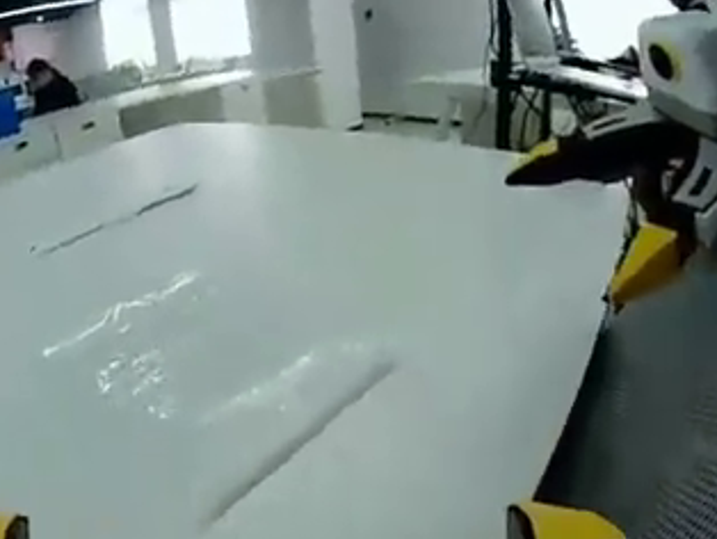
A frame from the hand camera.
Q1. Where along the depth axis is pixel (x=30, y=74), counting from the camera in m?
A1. Its depth is about 3.12 meters.

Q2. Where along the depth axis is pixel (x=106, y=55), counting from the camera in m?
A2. Its depth is about 5.35 meters.

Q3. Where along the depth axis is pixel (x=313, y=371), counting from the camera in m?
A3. Its depth is about 0.32 meters.

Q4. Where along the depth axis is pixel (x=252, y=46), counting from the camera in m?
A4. Its depth is about 4.31 meters.

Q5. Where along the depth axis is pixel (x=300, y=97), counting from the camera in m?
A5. Its depth is about 3.98 meters.

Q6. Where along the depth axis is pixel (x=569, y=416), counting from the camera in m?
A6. Its depth is about 0.29 meters.

